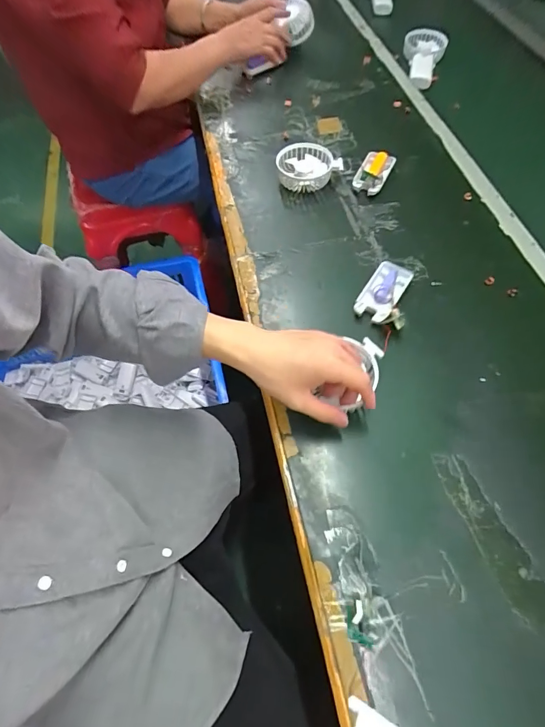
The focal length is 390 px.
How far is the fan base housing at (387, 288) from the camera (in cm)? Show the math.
Endpoints: (404, 267), (371, 322)
Physical size ≈ 8.6 cm
Size in pixels = sqrt((404 - 371)^2 + (322 - 267)^2) = 64 px
Distance from the camera = focal length * physical size / size in pixels = 390 * 8.6 / 64 = 52.4 cm
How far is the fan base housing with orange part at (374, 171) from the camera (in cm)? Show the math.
Endpoints: (381, 151), (358, 192)
Physical size ≈ 7.6 cm
Size in pixels = sqrt((381 - 358)^2 + (192 - 151)^2) = 47 px
Distance from the camera = focal length * physical size / size in pixels = 390 * 7.6 / 47 = 63.1 cm
